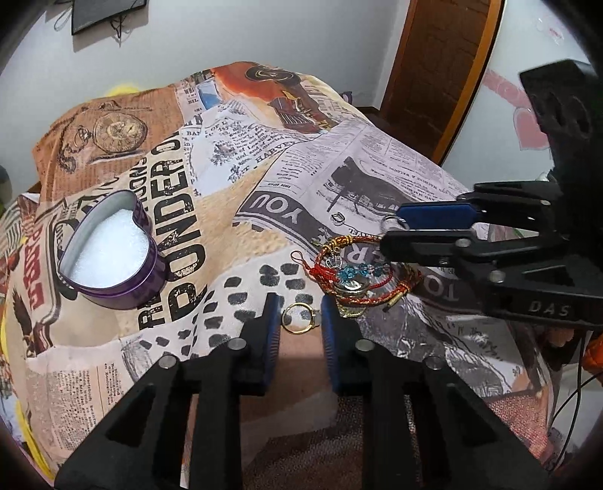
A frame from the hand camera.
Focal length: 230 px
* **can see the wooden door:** Yes.
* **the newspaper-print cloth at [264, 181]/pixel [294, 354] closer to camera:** Pixel [294, 354].
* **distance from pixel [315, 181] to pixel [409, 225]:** 0.087 m.
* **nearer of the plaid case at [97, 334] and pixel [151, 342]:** Not in view.
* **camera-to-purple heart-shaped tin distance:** 0.139 m.
